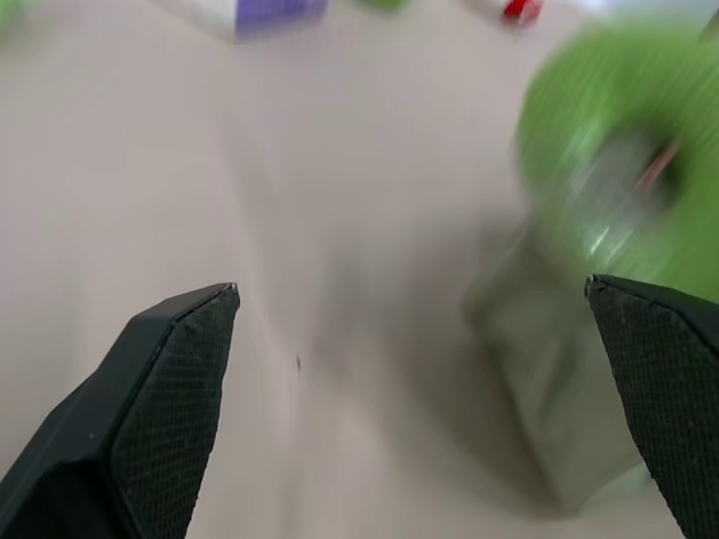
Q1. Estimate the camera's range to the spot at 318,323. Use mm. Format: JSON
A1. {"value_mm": 210}

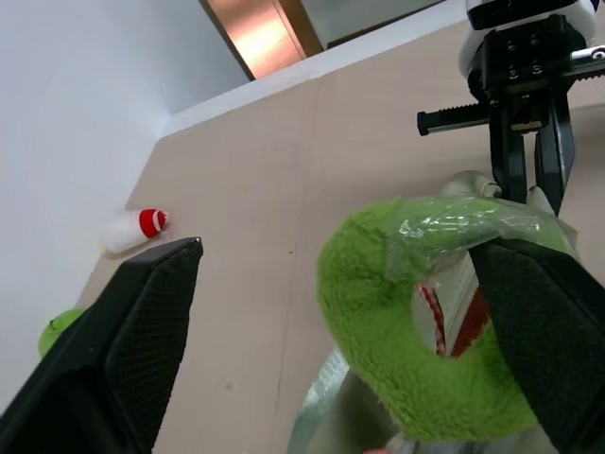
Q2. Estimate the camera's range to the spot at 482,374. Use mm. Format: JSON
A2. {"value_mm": 97}

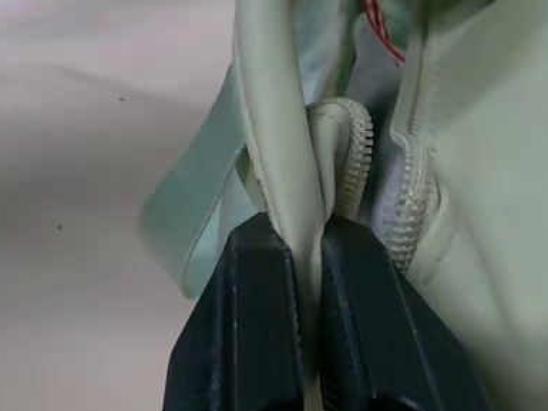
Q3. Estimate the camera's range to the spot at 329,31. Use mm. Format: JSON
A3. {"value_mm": 125}

